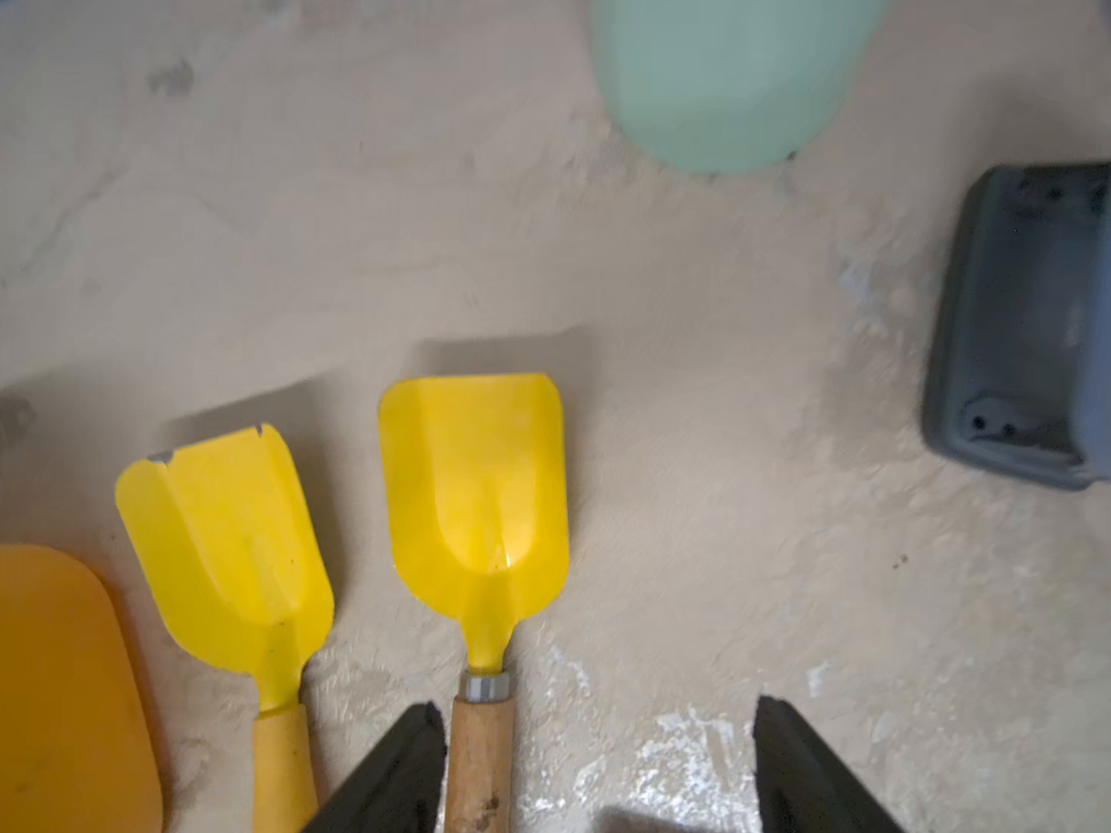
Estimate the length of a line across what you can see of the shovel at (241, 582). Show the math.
Real size ≈ 13.1 cm
Edges: (191, 446), (314, 778)
Size in the image = √((314 - 191)² + (778 - 446)²) = 354 px
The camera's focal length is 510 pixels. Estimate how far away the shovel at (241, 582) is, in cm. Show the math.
Distance = focal length × real size / size in the image = 510 × 13.1 / 354 = 18.9 cm
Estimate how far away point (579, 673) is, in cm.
20.1
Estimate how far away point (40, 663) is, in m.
0.18
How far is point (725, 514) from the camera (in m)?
0.20
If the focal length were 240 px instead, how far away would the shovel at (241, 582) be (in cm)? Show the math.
Distance = focal length × real size / size in the image = 240 × 13.1 / 354 = 8.9 cm
